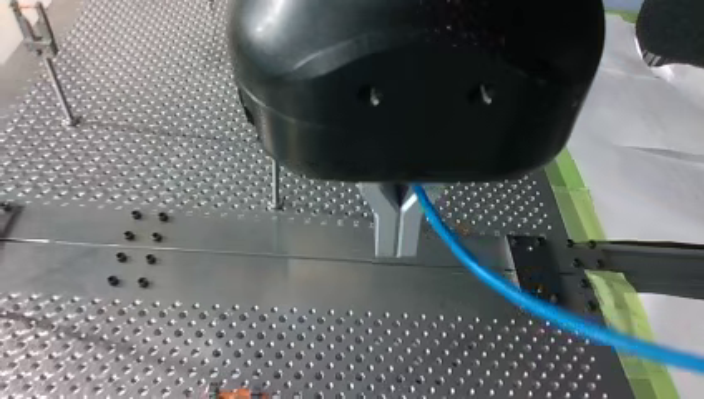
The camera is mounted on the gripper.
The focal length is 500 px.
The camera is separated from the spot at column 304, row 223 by 24.1 in.
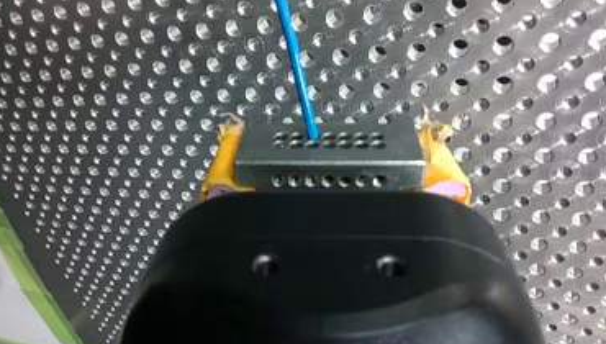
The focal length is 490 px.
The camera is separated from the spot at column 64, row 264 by 19.6 in.
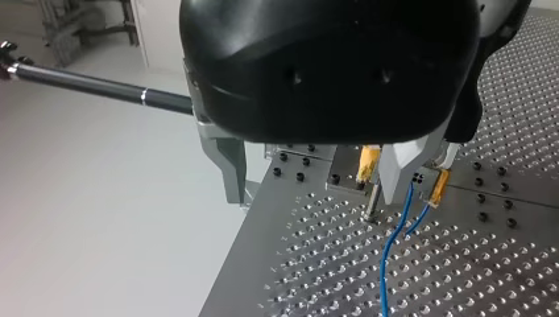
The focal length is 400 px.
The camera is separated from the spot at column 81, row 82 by 27.1 in.
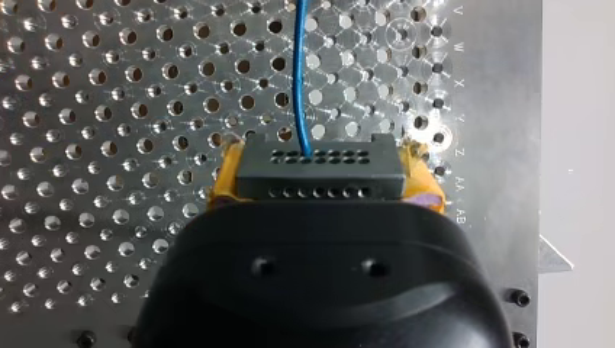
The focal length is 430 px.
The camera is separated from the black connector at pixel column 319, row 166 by 4.5 in.
